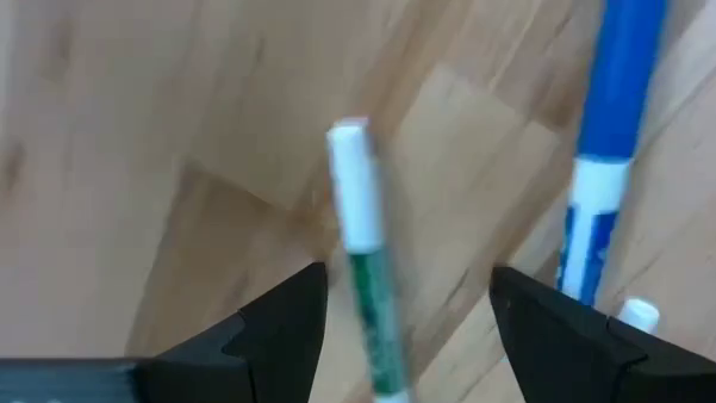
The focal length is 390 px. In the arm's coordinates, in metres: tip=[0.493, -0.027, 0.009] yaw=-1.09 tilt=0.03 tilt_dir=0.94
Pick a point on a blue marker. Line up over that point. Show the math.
Blue marker: at (605, 155)
Going straight down, the gripper lands at: (420, 284)
Error right in the image ≈ 0.035 m
Error up in the image ≈ 0.041 m
Image right, in the arm's axes = (cos(yaw), sin(yaw)) = (cos(-1.09), sin(-1.09)) = (0.462, -0.887)
Image up, in the arm's axes = (-sin(yaw), cos(yaw)) = (0.887, 0.462)
Move = error right × image right + error up × image up = 0.035 × (0.462, -0.887) + 0.041 × (0.887, 0.462) = (0.053, -0.012) m
New position = tip + move = (0.493, -0.027) + (0.053, -0.012) = (0.546, -0.039) m
Length of the move = √(0.053² + (-0.012)²) = 0.054 m
Lined up already (within 0.02 m)? 0.054 ≥ 0.02, so no
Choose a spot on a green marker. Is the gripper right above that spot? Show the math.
Green marker: at (362, 274)
Going straight down, the gripper lands at: (420, 284)
Error right in the image ≈ -0.015 m
Error up in the image ≈ 0.010 m
Image right, in the arm's axes = (cos(yaw), sin(yaw)) = (cos(-1.09), sin(-1.09)) = (0.462, -0.887)
Image up, in the arm's axes = (-sin(yaw), cos(yaw)) = (0.887, 0.462)
Move = error right × image right + error up × image up = -0.015 × (0.462, -0.887) + 0.010 × (0.887, 0.462) = (0.002, 0.018) m
New position = tip + move = (0.493, -0.027) + (0.002, 0.018) = (0.495, -0.009) m
Length of the move = √(0.002² + 0.018²) = 0.018 m
Lined up (within 0.02 m)? 0.018 < 0.02, so yes
